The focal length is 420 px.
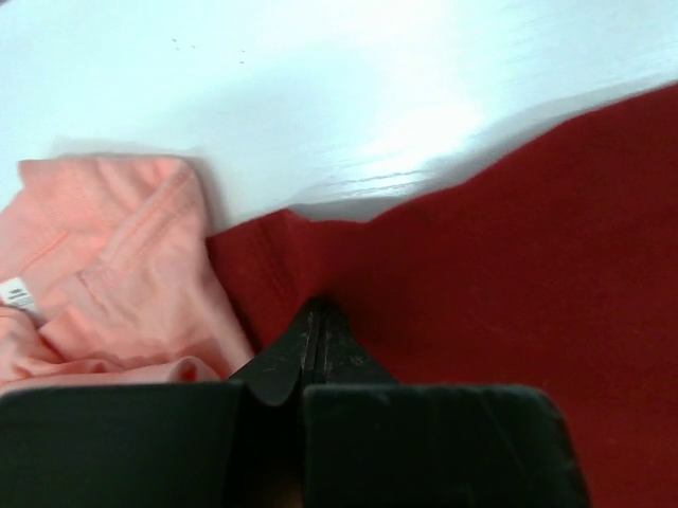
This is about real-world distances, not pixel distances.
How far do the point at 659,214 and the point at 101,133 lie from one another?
18.7 cm

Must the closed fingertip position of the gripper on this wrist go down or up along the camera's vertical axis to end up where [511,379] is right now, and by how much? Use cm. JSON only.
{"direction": "down", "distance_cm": 2.1}

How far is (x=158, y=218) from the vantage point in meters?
0.142

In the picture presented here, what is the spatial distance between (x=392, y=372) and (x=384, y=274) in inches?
1.37

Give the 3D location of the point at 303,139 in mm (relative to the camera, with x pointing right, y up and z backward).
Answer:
(-12, 39, -132)

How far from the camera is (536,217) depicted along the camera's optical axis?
0.373ft

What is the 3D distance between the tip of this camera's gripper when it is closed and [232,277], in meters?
0.035

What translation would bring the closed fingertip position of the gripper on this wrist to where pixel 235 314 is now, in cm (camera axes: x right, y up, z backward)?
(-3.4, -0.4, -0.4)

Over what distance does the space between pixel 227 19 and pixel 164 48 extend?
1.06 inches

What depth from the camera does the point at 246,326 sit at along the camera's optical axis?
0.154 meters

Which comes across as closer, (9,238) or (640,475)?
(640,475)

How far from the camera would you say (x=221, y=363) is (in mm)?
155

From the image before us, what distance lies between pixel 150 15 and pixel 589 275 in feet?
0.528

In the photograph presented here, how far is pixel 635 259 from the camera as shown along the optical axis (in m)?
0.109

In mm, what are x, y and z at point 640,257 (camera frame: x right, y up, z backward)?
(79, 1, -109)

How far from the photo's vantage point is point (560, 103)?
0.105m

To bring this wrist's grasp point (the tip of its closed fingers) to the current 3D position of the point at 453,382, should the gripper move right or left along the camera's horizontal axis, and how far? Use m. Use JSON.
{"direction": "right", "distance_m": 0.043}

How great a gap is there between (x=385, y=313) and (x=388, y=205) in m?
0.035

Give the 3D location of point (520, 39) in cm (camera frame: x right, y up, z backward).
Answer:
(4.5, 5.6, -10.4)

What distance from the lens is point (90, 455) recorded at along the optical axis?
1.18 inches

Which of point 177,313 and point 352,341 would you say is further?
point 177,313

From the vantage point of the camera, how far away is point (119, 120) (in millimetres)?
155

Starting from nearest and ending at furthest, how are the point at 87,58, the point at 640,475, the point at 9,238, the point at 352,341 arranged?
1. the point at 352,341
2. the point at 640,475
3. the point at 87,58
4. the point at 9,238

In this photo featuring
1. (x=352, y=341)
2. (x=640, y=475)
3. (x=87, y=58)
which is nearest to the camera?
(x=352, y=341)

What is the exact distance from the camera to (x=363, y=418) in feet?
0.103

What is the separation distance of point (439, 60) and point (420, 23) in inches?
0.43

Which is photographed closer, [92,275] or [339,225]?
[339,225]
